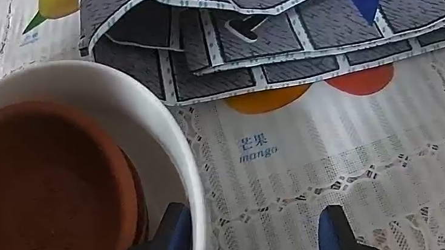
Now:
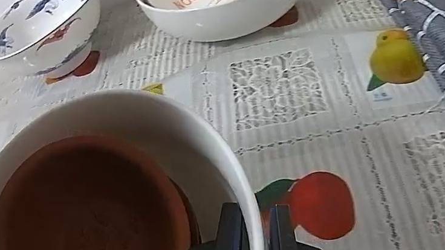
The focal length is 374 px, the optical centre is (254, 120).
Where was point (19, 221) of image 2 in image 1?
on the gripper
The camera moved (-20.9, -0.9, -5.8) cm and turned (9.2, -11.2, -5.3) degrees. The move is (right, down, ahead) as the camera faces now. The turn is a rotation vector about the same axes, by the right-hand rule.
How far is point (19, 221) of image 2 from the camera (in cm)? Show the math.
Match in image 1: it moves with the camera, so can't triangulate
Depth by eye ≈ 10.9 cm
